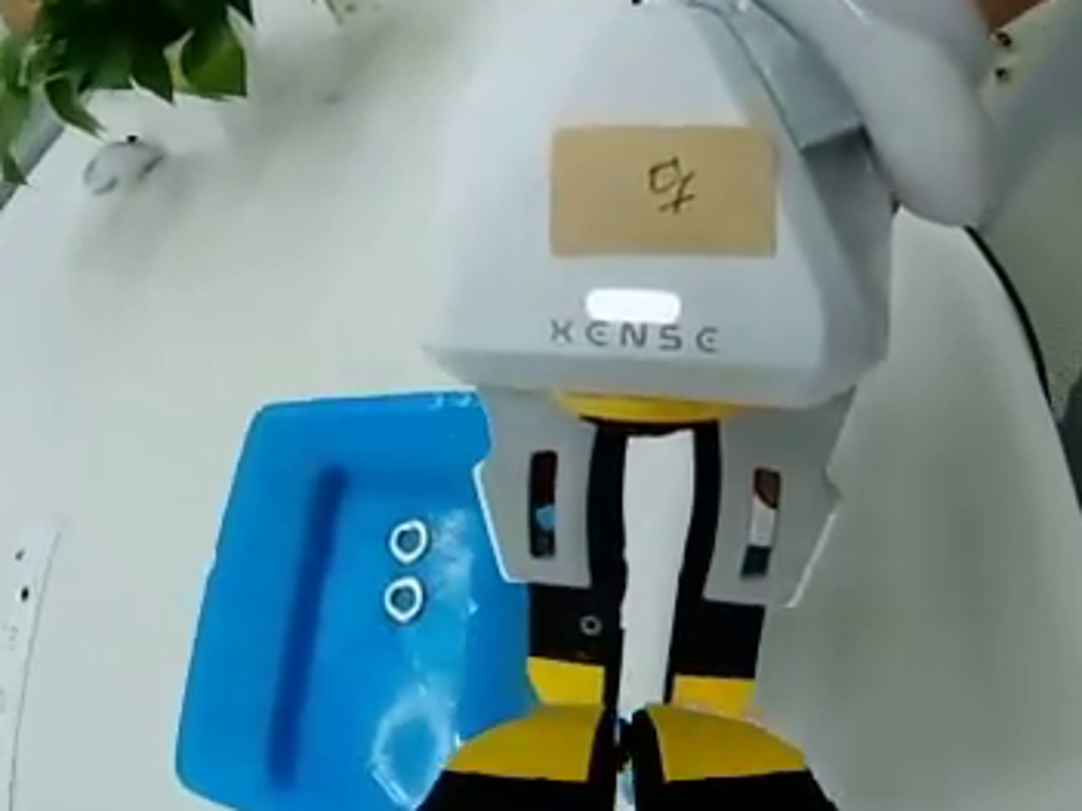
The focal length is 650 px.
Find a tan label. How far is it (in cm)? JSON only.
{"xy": [639, 192], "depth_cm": 7.1}
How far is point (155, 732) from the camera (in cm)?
22.8
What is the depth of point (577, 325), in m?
0.074
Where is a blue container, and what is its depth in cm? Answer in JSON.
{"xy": [331, 704], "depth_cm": 23.1}
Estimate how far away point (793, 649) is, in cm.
22.8
